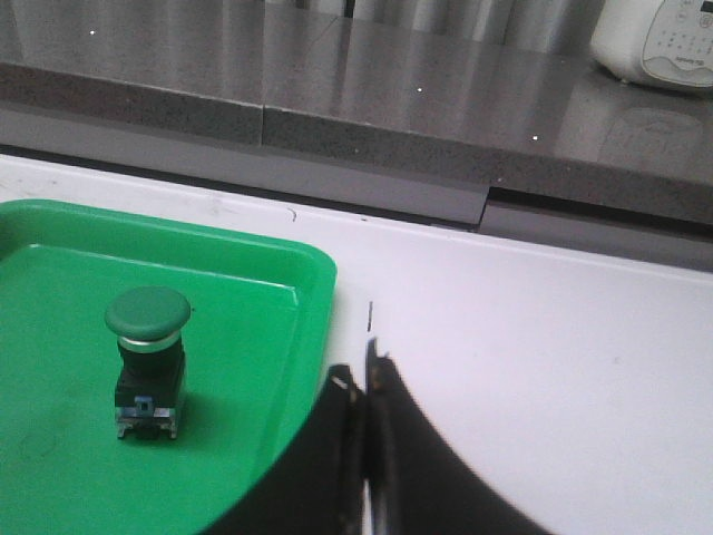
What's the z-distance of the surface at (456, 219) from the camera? about 0.559 meters
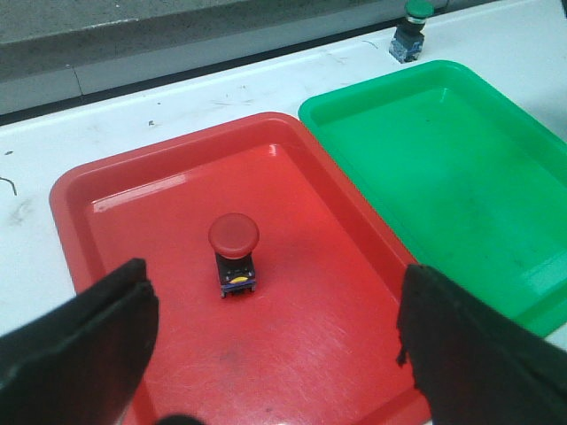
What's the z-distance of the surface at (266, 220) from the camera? about 0.424 meters
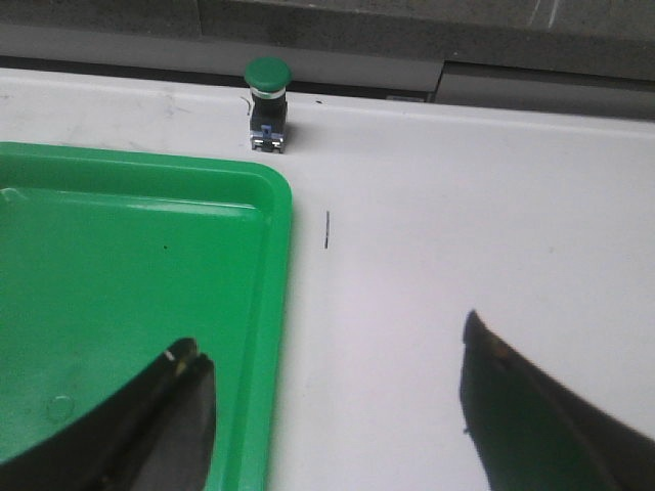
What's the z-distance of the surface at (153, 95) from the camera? about 0.489 meters
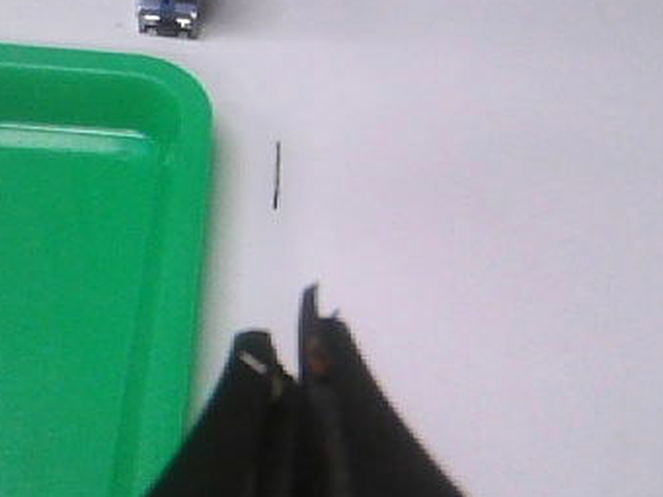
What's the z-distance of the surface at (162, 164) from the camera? about 0.418 meters
